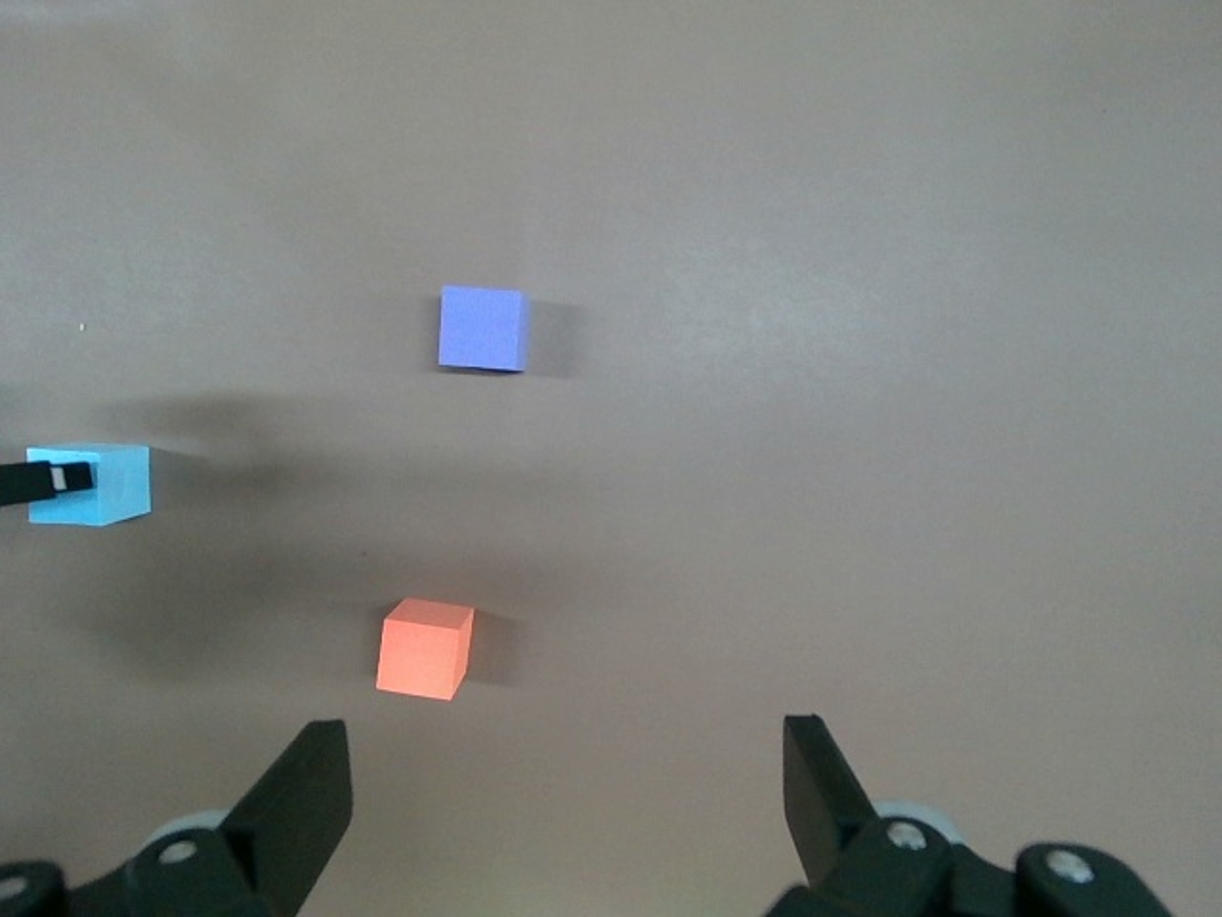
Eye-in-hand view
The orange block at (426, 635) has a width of 6.9 centimeters.
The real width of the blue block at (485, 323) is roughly 6.5 centimeters.
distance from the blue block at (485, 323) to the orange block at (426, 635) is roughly 25.1 centimeters
